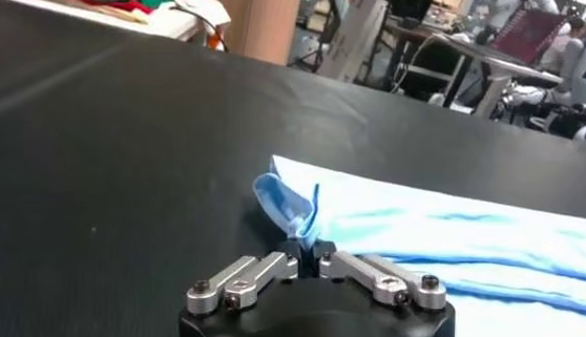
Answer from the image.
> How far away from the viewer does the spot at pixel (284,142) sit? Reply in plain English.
36.3cm, roughly.
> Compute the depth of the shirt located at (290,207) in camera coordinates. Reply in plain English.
Its depth is about 25.3cm.
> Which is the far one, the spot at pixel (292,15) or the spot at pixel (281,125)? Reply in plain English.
the spot at pixel (292,15)
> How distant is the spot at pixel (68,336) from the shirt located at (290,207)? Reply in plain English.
It's about 14.8cm.
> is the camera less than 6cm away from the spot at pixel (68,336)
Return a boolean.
False
